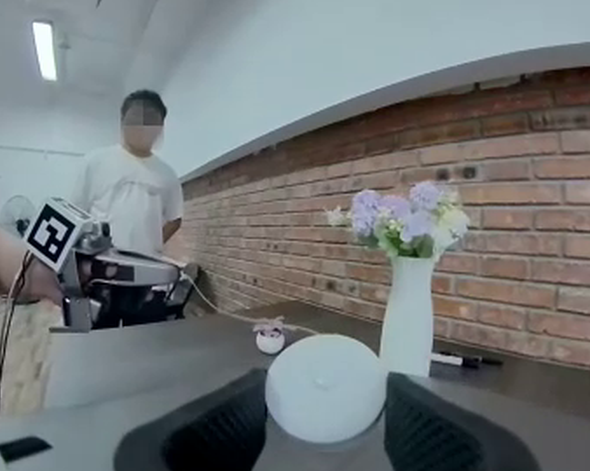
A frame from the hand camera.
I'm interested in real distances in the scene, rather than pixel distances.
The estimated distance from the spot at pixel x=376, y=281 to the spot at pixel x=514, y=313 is 0.396 metres.
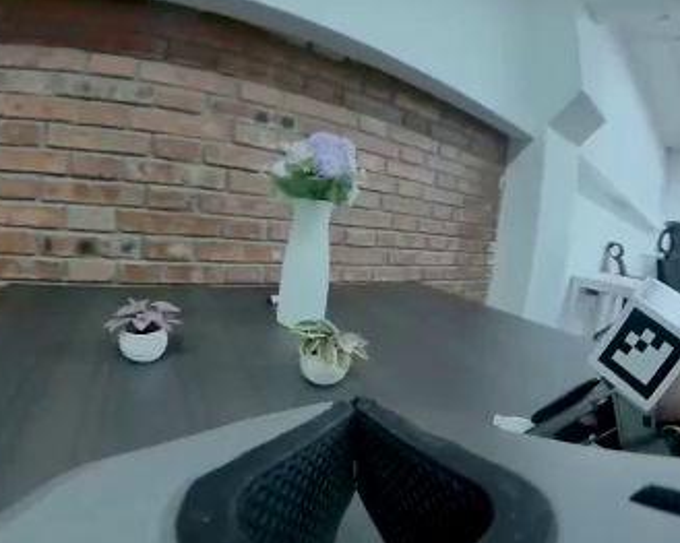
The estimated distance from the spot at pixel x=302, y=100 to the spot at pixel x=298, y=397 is 0.741 metres.
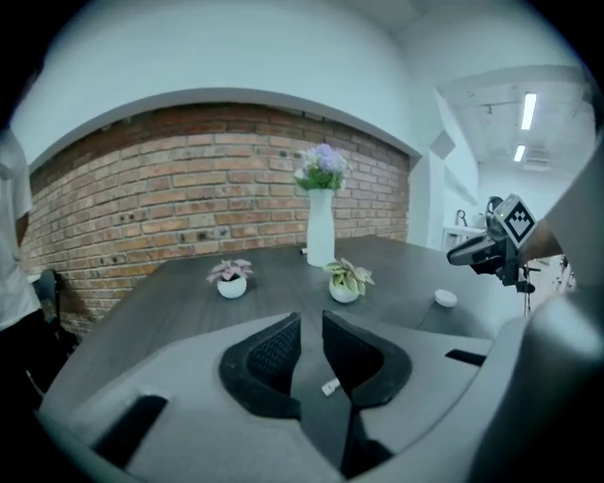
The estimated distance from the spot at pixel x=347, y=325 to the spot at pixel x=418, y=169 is 1.445 metres.
